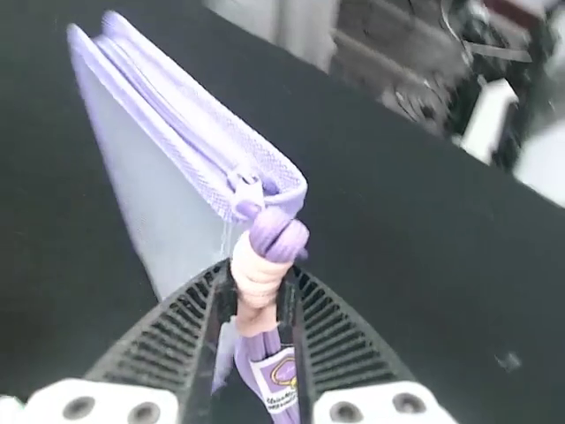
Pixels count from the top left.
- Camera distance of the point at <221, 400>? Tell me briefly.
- Roughly 12 inches.
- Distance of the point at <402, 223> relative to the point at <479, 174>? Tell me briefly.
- Straight line: 4 inches.
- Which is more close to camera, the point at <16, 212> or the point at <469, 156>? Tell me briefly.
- It looks like the point at <16, 212> is nearer.
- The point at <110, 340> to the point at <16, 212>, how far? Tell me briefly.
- Somewhere around 5 inches.
